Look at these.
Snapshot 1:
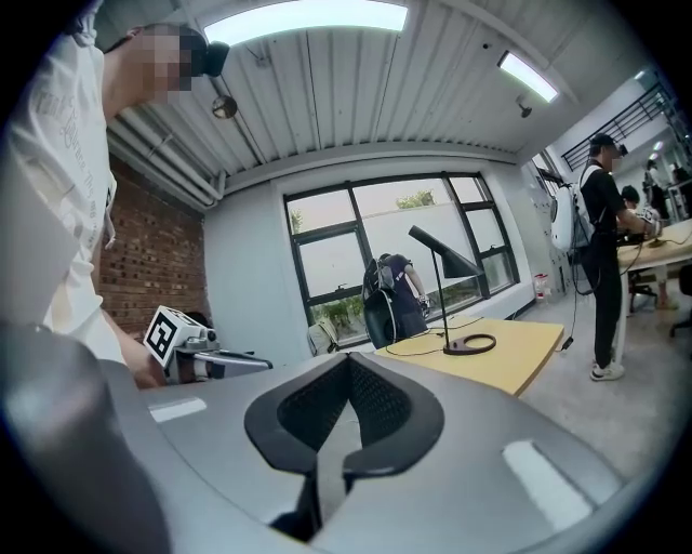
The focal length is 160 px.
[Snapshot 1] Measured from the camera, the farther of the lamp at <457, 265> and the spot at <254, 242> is the spot at <254, 242>.
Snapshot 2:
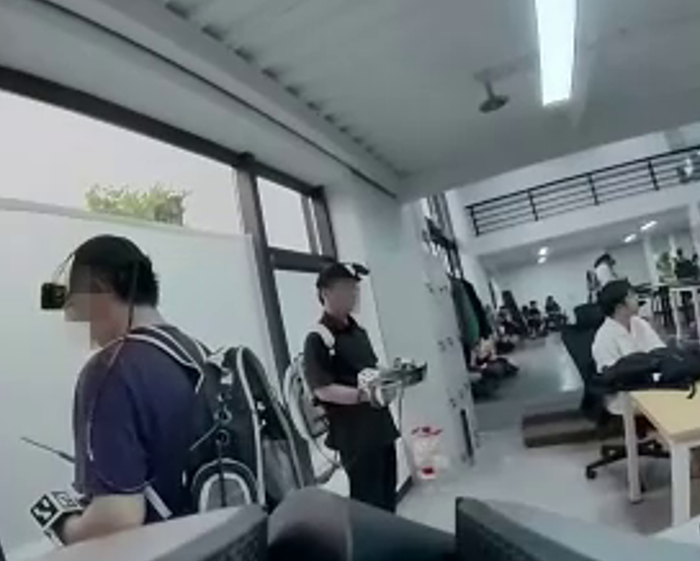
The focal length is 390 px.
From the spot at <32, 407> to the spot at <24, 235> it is 0.63 m.
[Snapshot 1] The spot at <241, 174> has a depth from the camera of 1.73 m.
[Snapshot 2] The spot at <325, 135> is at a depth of 2.76 m.
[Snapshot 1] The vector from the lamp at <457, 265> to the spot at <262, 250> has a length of 1.88 m.
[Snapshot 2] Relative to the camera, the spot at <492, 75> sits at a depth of 2.60 m.
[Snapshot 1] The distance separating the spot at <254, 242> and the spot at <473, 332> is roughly 2.14 m.
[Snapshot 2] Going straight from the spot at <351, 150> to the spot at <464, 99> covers 0.99 m.
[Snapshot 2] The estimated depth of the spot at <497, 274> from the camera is 4.84 m.
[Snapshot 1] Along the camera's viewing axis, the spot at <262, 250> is 1.76 m out.
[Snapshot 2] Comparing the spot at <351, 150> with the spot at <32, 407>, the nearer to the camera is the spot at <32, 407>.
